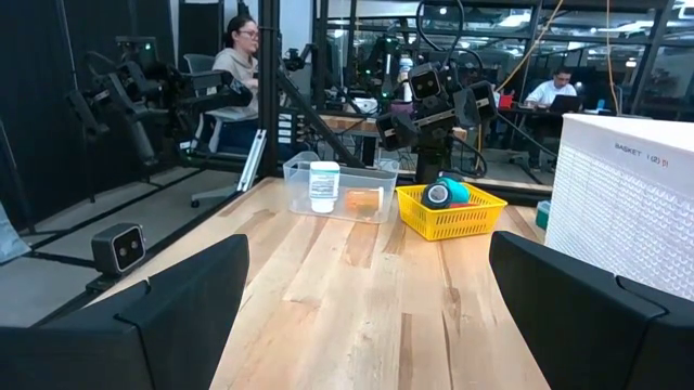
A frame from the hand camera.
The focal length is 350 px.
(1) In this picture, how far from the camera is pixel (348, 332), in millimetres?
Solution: I'd estimate 353mm.
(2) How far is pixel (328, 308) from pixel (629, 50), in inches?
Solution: Estimated: 191.1in.
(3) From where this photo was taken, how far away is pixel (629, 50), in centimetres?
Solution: 375.2cm or so.
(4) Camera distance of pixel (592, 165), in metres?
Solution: 0.272m, roughly.
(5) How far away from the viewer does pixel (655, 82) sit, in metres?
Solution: About 3.802m.
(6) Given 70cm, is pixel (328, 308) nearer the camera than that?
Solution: Yes.
